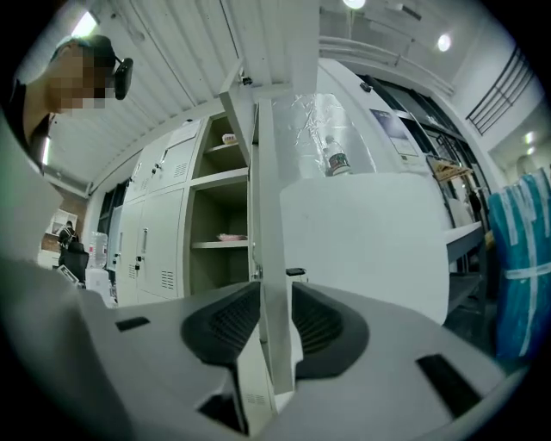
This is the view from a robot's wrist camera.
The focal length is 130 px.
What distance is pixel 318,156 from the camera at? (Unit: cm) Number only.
45.6
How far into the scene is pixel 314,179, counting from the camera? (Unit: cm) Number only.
30.7
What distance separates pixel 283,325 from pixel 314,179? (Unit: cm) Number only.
29.9
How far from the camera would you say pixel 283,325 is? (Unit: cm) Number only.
10.1
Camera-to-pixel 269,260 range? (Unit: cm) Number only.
11.3
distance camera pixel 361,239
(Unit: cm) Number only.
25.7
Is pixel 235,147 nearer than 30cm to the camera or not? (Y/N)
N
